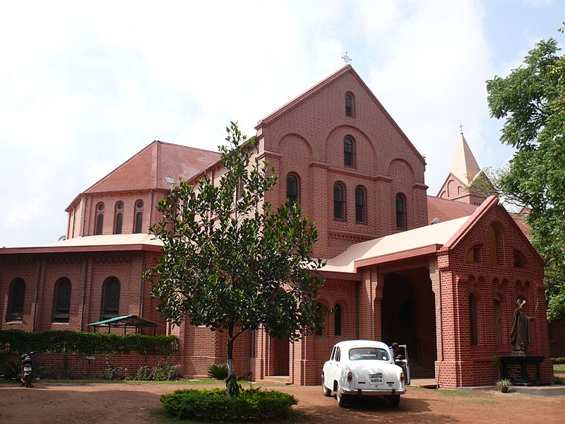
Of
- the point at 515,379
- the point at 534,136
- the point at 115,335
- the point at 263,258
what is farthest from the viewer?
the point at 534,136

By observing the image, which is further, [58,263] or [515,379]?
[58,263]

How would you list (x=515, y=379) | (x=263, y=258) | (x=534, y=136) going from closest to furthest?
(x=263, y=258)
(x=515, y=379)
(x=534, y=136)

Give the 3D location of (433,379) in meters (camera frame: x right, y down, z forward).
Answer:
(5.97, 6.62, 22.33)

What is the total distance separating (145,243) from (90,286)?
3331mm

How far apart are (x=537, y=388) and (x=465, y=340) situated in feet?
8.37

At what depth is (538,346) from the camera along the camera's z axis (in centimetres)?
2169

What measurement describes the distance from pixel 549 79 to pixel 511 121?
10.7 feet

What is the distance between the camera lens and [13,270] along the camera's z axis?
28156mm

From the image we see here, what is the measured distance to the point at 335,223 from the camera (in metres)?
27.5

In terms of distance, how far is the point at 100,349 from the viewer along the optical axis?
22609mm

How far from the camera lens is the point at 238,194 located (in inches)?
931

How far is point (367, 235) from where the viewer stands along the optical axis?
28.3m

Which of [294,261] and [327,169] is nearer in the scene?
[294,261]

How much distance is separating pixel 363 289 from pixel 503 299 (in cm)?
554

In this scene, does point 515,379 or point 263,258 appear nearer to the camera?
point 263,258

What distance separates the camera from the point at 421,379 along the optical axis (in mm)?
22750

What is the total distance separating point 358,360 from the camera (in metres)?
15.1

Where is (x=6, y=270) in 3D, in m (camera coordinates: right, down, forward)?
(-13.85, 2.92, 28.22)

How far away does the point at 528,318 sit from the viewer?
20109 mm

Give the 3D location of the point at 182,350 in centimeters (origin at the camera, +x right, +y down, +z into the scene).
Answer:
(-430, 594, 2423)

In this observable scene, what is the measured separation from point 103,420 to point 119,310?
1526cm

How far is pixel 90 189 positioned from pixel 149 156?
4783 mm
